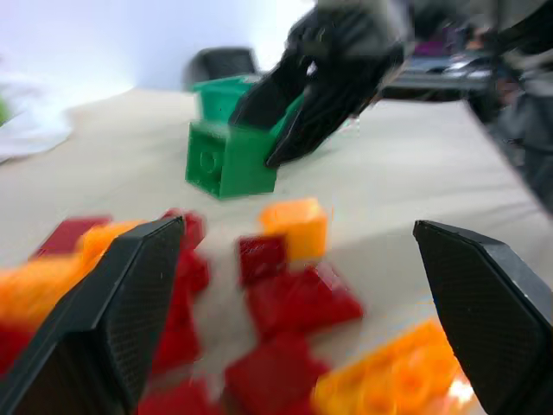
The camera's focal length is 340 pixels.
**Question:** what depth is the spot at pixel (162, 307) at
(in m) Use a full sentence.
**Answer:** Seen from the camera, the spot at pixel (162, 307) lies at a depth of 0.081 m.

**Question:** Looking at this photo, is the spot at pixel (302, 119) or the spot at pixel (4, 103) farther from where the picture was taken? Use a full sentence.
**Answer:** Of the spot at pixel (302, 119) and the spot at pixel (4, 103), the more distant from the viewpoint is the spot at pixel (4, 103).

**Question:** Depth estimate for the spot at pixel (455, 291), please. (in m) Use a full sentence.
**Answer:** Seen from the camera, the spot at pixel (455, 291) lies at a depth of 0.081 m.

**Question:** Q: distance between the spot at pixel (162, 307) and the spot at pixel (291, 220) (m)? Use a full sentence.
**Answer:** The spot at pixel (291, 220) lies at a distance from the spot at pixel (162, 307) of about 0.169 m.

